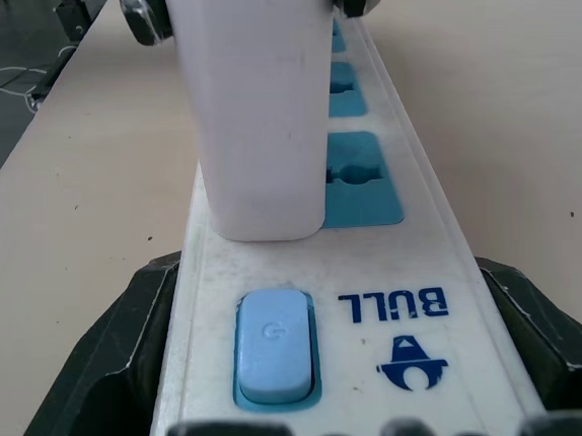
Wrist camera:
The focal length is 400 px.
How far is the power strip at (344, 284) from where the picture was taken? In centimeters, please. Don't use digits. seven centimetres
Estimate the true distance between the power strip at (344, 284) and the surface at (554, 359). In centimeters, please. Don't use digits. three centimetres
Need depth of the surface at (288, 153) from the camera. In centimeters, please. Don't use digits. seven centimetres
Camera-to-surface at (274, 165) range? In centimeters, please. Don't use digits. seven centimetres
Find the distance between the surface at (156, 282) and the surface at (288, 153). In centimeters, please. Don't use digits. three centimetres
Tell me the distance from the camera to the surface at (554, 359). In centimeters, please. Don't use digits. six centimetres
distance camera the surface at (466, 327)
In centimeters, please. Don't use digits. seven centimetres
